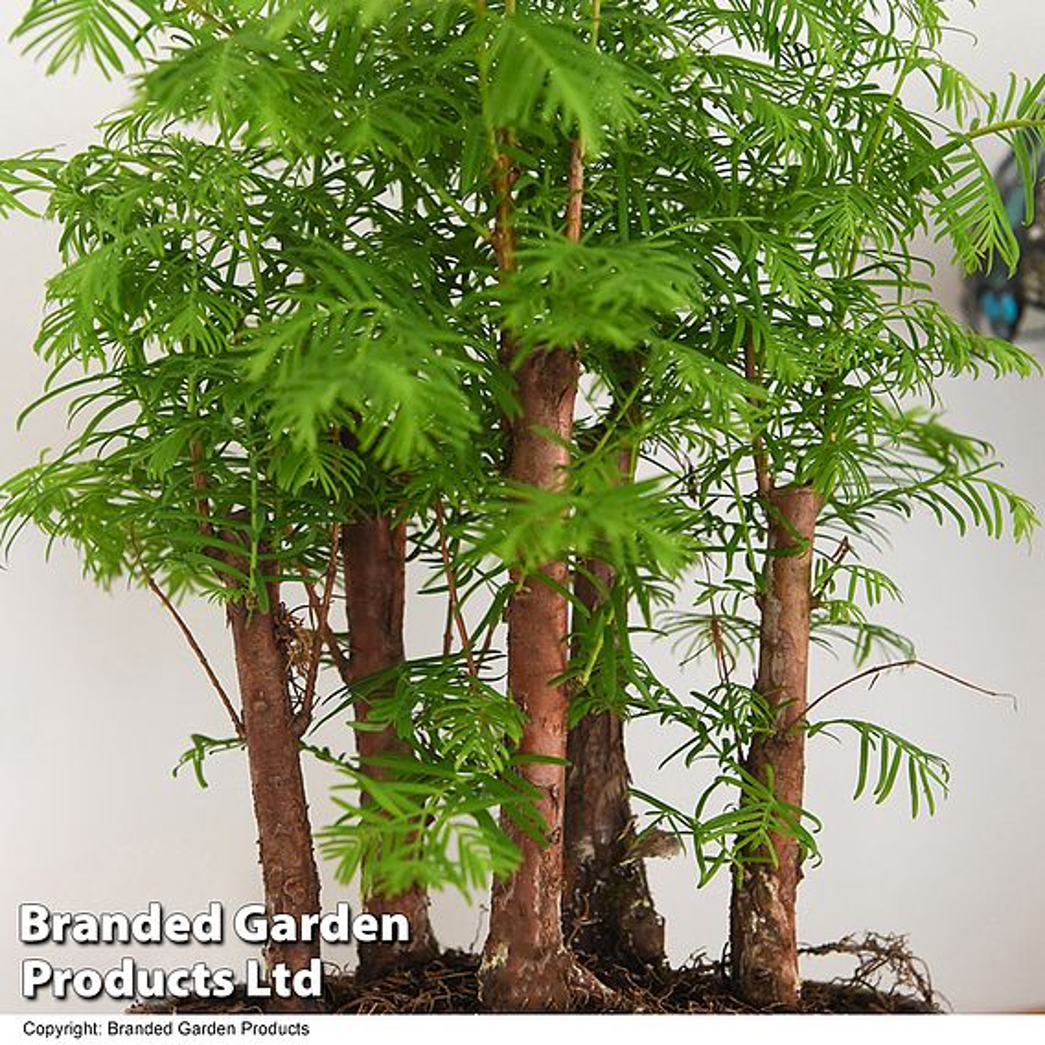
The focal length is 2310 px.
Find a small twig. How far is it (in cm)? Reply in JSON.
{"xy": [317, 641], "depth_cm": 62.2}
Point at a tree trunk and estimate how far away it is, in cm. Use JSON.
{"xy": [547, 703], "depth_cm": 60.4}
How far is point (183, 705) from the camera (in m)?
0.786
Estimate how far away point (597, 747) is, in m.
0.667
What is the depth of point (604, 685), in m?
0.603
